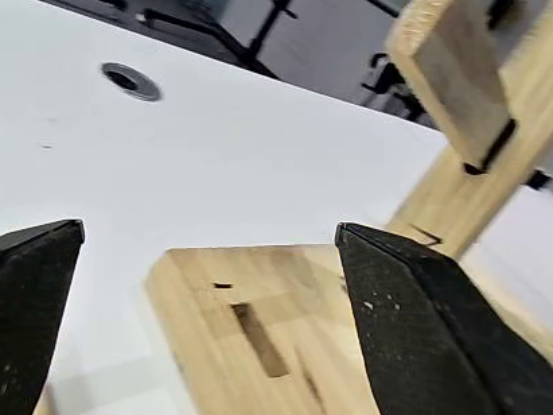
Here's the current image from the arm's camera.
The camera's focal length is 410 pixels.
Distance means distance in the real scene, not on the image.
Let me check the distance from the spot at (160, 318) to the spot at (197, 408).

Best guess: 4.1 centimetres.

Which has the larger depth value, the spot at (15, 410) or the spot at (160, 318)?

My answer is the spot at (160, 318).

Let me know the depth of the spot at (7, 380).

About 6.2 centimetres.

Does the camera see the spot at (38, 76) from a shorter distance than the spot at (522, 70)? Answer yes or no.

No

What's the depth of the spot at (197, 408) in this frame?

Its depth is about 15.8 centimetres.

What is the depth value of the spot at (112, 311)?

17.5 centimetres, roughly.

